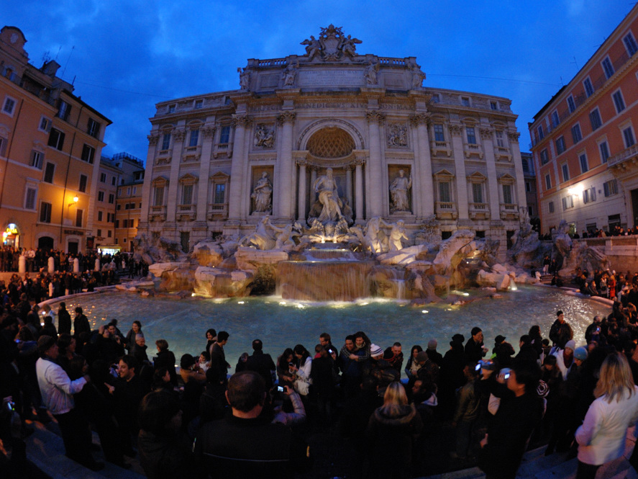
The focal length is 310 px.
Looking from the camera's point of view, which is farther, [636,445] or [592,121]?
[592,121]

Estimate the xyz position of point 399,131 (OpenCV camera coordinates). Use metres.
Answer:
(6.02, -8.00, 22.62)

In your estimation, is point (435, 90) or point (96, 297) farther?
point (435, 90)

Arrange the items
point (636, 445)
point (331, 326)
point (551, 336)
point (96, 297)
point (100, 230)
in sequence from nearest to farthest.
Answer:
point (636, 445) < point (551, 336) < point (331, 326) < point (96, 297) < point (100, 230)

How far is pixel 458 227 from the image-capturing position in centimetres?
2231

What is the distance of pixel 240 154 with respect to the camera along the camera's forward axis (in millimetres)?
23003

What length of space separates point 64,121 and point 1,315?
88.2 feet

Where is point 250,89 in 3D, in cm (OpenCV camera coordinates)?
(-511, -1130, 2348)

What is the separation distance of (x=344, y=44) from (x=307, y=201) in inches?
487

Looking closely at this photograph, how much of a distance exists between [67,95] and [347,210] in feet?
77.6

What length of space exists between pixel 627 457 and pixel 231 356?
5.61m

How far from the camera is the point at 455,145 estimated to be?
23501mm

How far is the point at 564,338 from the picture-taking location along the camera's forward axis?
3911mm

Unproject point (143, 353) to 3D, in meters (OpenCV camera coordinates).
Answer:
(-2.34, 1.52, 4.22)

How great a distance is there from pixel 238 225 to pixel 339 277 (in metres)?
11.9

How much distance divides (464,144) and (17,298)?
26.9m

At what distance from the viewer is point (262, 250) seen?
15.2m

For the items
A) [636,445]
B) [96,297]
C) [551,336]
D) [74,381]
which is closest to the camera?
[636,445]

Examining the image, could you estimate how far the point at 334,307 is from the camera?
35.5 ft

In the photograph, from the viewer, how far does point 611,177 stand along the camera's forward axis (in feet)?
68.4

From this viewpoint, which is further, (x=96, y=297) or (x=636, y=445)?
(x=96, y=297)

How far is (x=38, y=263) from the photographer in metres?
16.2

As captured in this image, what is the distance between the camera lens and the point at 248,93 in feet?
74.1
